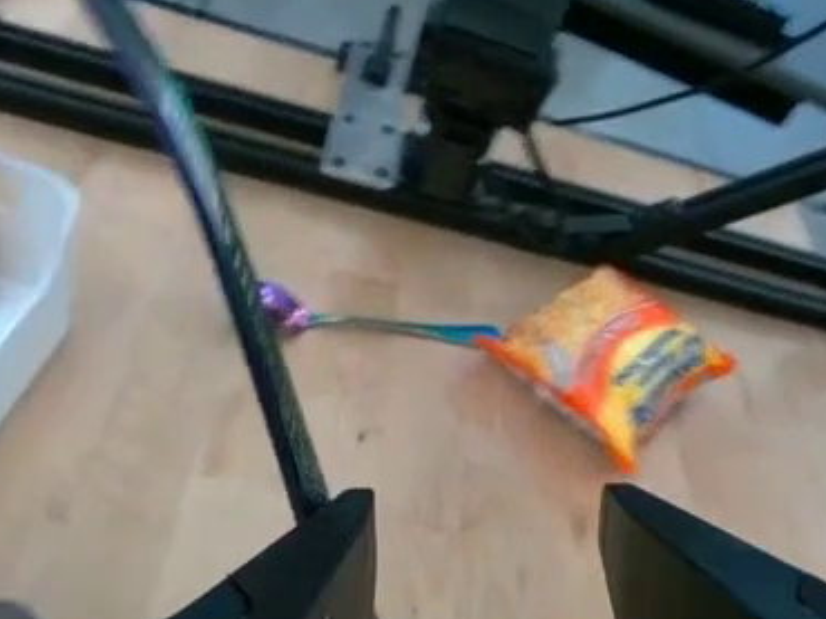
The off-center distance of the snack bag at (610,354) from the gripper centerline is 4.2 inches to the right.
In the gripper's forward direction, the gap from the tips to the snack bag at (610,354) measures 12.5 inches.
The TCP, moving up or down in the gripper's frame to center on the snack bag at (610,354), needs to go 3.0 inches down.
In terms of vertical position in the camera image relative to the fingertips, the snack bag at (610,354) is further up.
